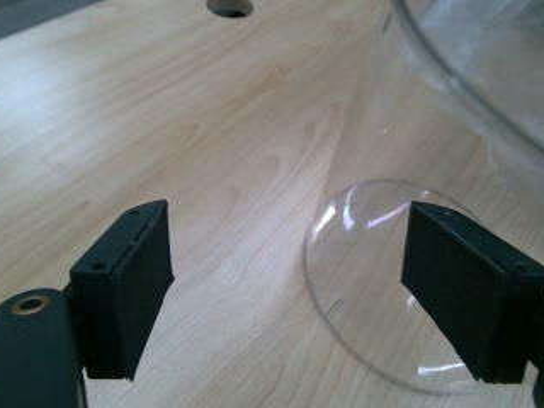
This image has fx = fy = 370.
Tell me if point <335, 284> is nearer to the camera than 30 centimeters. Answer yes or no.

yes

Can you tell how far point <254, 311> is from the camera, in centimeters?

21

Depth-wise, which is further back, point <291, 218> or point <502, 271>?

point <291, 218>

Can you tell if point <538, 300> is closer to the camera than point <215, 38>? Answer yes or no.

yes

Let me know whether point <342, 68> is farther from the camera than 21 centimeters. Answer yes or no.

yes

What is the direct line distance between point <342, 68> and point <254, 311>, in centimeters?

25

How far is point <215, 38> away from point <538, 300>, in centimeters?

34

